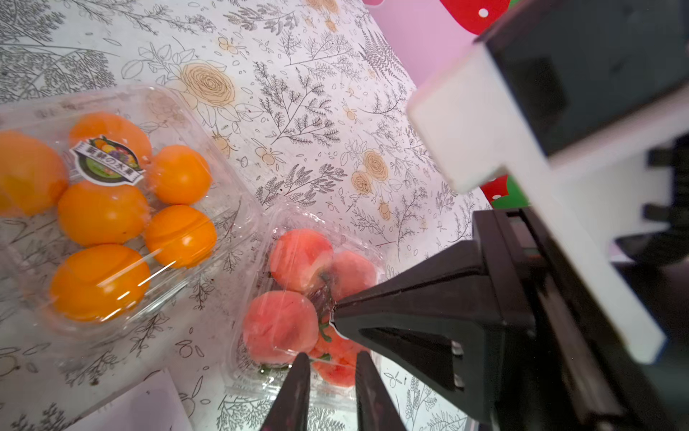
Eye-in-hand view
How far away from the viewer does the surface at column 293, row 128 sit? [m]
0.23
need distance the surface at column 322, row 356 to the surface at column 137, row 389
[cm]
9
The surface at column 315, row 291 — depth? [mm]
147
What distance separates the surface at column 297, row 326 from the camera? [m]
0.13
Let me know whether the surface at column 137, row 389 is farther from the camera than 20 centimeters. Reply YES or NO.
NO
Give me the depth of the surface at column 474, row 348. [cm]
9
